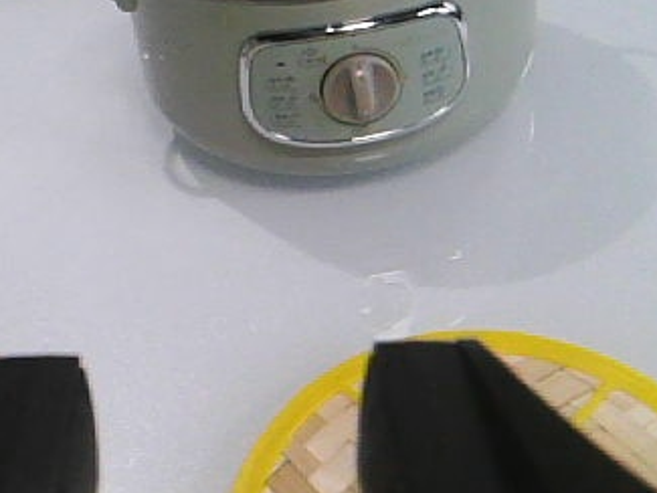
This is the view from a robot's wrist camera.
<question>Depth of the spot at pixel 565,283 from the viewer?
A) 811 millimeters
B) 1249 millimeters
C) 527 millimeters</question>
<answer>C</answer>
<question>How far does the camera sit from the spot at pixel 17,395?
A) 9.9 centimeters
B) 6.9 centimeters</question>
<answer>A</answer>
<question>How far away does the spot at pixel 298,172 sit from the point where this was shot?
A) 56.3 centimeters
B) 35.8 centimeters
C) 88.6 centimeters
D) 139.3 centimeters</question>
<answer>A</answer>
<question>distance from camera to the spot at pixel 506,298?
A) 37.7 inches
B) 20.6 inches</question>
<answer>B</answer>
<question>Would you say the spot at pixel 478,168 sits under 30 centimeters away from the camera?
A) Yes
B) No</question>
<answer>B</answer>
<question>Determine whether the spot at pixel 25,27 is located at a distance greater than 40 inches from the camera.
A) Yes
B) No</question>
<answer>B</answer>
